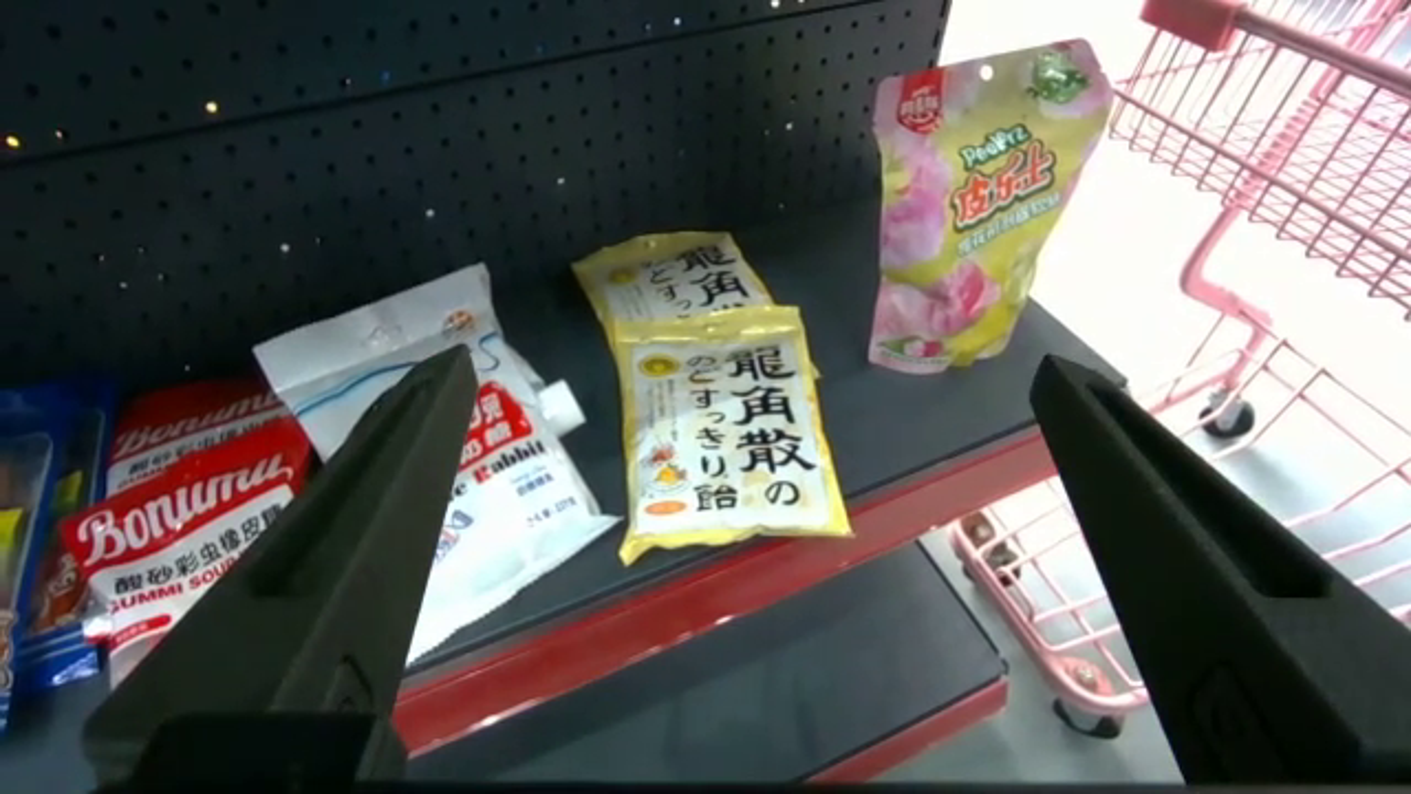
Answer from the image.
Question: Starting at the middle of the photo, does the path to the pink shopping cart at (x=1266, y=91) head towards or away from the right border?
Answer: Towards

Question: Would it be wrong to deny that the pink shopping cart at (x=1266, y=91) is to the left of the yellow-green packet at (x=733, y=481), from the camera's perspective?
Answer: No

